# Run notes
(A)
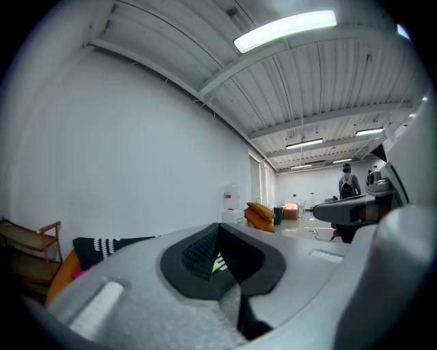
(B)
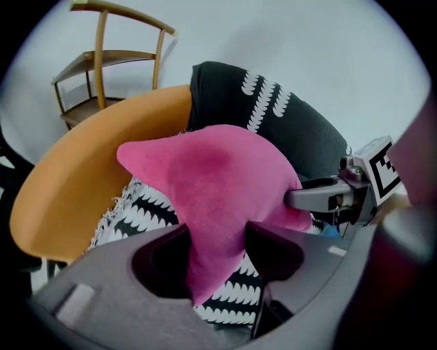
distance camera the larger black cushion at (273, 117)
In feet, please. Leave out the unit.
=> 1.1
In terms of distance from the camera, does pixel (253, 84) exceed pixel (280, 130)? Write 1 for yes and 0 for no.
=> 0
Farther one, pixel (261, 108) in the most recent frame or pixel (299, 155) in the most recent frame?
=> pixel (299, 155) in the most recent frame
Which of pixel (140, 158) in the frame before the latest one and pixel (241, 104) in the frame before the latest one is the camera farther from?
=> pixel (241, 104) in the frame before the latest one
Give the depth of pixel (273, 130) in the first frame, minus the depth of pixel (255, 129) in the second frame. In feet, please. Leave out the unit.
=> 6.2
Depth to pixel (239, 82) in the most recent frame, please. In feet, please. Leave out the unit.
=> 0.9
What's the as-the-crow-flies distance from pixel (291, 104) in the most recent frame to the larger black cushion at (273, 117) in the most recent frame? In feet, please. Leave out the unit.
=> 0.3
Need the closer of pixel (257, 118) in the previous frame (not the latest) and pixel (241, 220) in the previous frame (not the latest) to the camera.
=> pixel (241, 220) in the previous frame (not the latest)
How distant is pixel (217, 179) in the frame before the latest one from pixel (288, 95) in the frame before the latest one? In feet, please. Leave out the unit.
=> 6.6
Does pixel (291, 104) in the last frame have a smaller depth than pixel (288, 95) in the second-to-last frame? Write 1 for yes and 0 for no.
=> 1
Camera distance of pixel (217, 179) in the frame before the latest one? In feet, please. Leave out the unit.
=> 5.4
